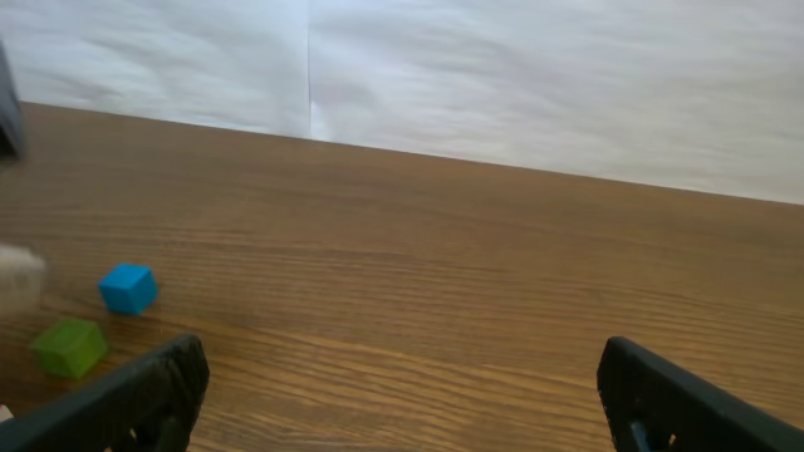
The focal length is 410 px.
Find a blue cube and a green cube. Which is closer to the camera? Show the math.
Blue cube: at (130, 290), depth ~ 31.3 cm
Green cube: at (68, 347), depth ~ 25.7 cm
Depths: 25.7 < 31.3
Closer: green cube
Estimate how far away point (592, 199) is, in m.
0.552
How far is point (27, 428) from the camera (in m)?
0.061
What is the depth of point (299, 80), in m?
0.601
